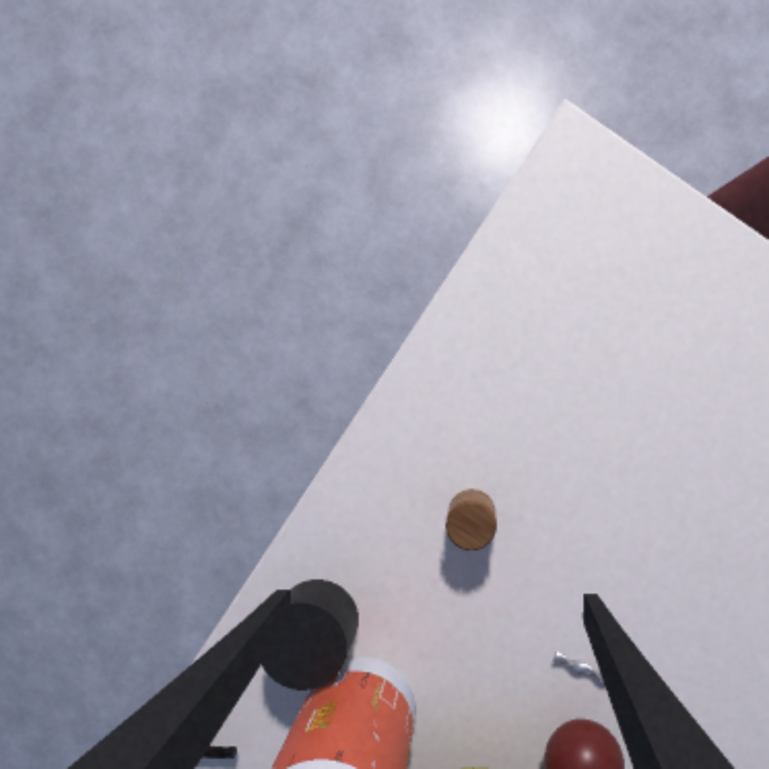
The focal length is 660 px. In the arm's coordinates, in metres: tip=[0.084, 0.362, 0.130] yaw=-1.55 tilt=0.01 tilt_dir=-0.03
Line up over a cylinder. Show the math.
Cylinder: pixel (471, 520)
Going straight down, the gripper lands at: (458, 472)
Offset right in the image: about 0.007 m
Offset up in the image: about -0.017 m
Image right, in the arm's axes = (cos(yaw), sin(yaw)) = (cos(-1.55), sin(-1.55)) = (0.021, -1.000)
Image up, in the arm's axes = (-sin(yaw), cos(yaw)) = (1.000, 0.021)
Move = offset right * image right + offset up * image up = 0.007 * (0.021, -1.000) + (-0.017) * (1.000, 0.021) = (-0.017, -0.007) m
Goal = tip + move = (0.084, 0.362) + (-0.017, -0.007) = (0.067, 0.355) m
Length of the move = sqrt((-0.017)^2 + (-0.007)^2) = 0.018 m
Lined up before the move (within 0.02 m)? 0.018 < 0.02, so yes
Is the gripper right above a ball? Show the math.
Ball: pixel (584, 757)
Going straight down, the gripper lands at: (458, 472)
Offset right in the image: about 0.061 m
Offset up in the image: about -0.129 m
Image right, in the arm's axes = (cos(yaw), sin(yaw)) = (cos(-1.55), sin(-1.55)) = (0.021, -1.000)
Image up, in the arm's axes = (-sin(yaw), cos(yaw)) = (1.000, 0.021)
Move = offset right * image right + offset up * image up = 0.061 * (0.021, -1.000) + (-0.129) * (1.000, 0.021) = (-0.128, -0.064) m
Goal = tip + move = (0.084, 0.362) + (-0.128, -0.064) = (-0.044, 0.298) m
Length of the move = sqrt((-0.128)^2 + (-0.064)^2) = 0.143 m
Lined up (within 0.02 m)? 0.143 >= 0.02, so no
